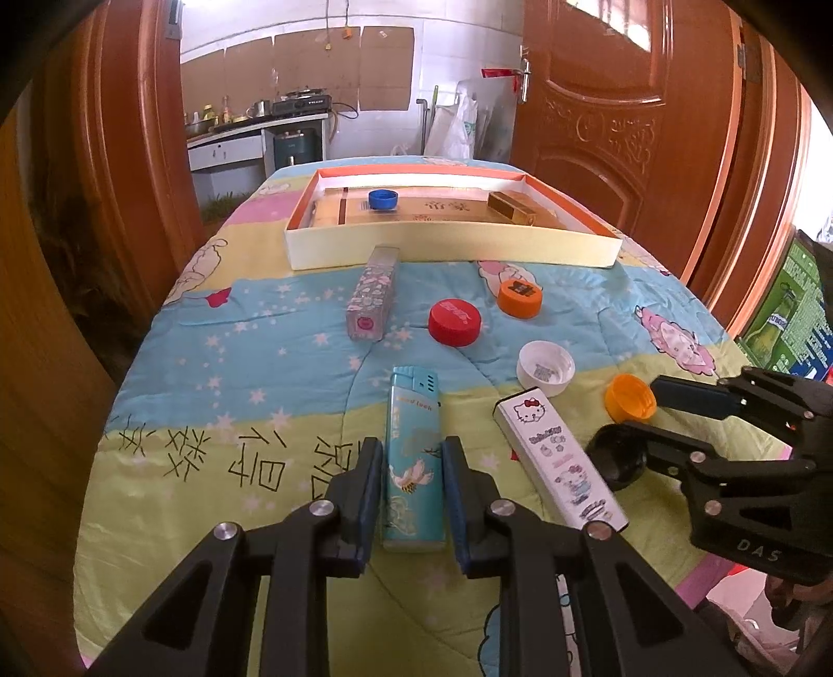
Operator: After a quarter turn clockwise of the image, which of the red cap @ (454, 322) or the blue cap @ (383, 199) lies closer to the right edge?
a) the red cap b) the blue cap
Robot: b
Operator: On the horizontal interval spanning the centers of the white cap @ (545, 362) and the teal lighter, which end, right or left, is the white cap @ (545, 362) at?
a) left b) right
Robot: b
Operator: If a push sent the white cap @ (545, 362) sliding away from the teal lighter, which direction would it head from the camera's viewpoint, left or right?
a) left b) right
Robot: b
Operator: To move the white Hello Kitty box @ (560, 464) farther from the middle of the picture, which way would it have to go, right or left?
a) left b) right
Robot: b
